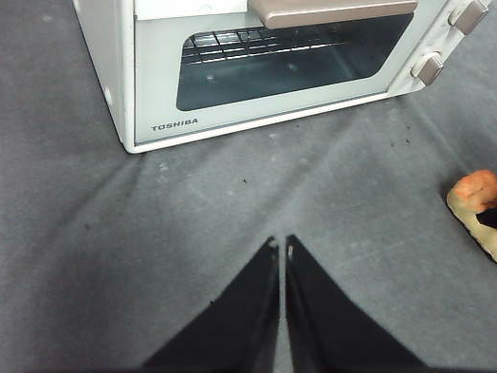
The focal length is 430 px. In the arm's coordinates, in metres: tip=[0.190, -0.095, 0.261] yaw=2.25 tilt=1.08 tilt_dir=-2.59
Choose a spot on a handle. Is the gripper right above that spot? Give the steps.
Handle: pixel (327, 7)
Going straight down, the gripper lands: below the image
Error right in the image: about 0.042 m
Error up in the image: about 0.201 m
Image right, in the arm's axes = (cos(yaw), sin(yaw)) = (cos(2.25), sin(2.25)) = (-0.628, 0.778)
Image up, in the arm's axes = (-sin(yaw), cos(yaw)) = (-0.778, -0.628)
Move = error right * image right + error up * image up = 0.042 * (-0.628, 0.778) + 0.201 * (-0.778, -0.628) = (-0.183, -0.094) m
New position = tip + move = (0.190, -0.095) + (-0.183, -0.094) = (0.007, -0.189) m
Length of the move = sqrt((-0.183)^2 + (-0.094)^2) = 0.206 m
Lined up (within 0.02 m)? 0.206 >= 0.02, so no
